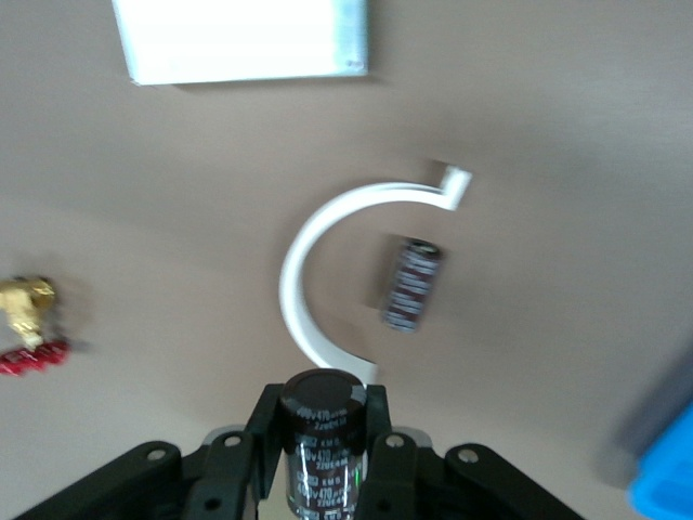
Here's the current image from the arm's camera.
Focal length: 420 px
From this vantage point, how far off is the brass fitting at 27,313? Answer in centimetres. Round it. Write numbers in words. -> thirty-three centimetres
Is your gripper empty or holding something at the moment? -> It's holding a dark cylinder with pale printing on it.
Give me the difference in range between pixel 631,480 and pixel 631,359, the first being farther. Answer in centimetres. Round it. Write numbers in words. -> six centimetres
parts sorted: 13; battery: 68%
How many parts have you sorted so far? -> 13 parts
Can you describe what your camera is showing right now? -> My black gripper is holding a dark cylinder with pale printing above a plain greyish surface, where there's a white curved piece, a smaller printed cylinder, a gold and red object, a white block-like item and something bright blue.
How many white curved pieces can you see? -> I can see one white curved piece.
